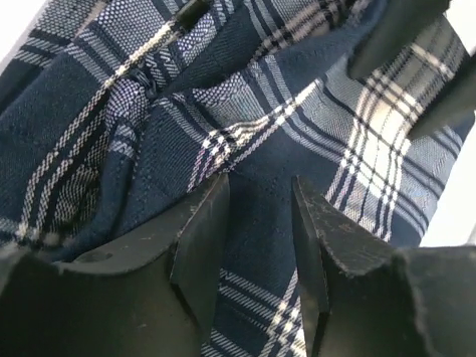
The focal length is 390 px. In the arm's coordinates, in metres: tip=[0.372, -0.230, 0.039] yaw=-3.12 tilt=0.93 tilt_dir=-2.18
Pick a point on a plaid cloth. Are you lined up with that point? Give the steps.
Plaid cloth: at (130, 109)
Where the gripper would land if it went straight down: (256, 183)
Error right in the image ≈ -0.044 m
Error up in the image ≈ 0.031 m
Image right, in the arm's axes = (cos(yaw), sin(yaw)) = (cos(-3.12), sin(-3.12)) = (-1.000, -0.022)
Image up, in the arm's axes = (-sin(yaw), cos(yaw)) = (0.022, -1.000)
Move = error right * image right + error up * image up = -0.044 * (-1.000, -0.022) + 0.031 * (0.022, -1.000) = (0.045, -0.030) m
Goal = tip + move = (0.372, -0.230) + (0.045, -0.030) = (0.417, -0.260) m
Length of the move = sqrt(0.045^2 + (-0.030)^2) = 0.054 m
Lined up (within 0.02 m)? 0.054 >= 0.02, so no
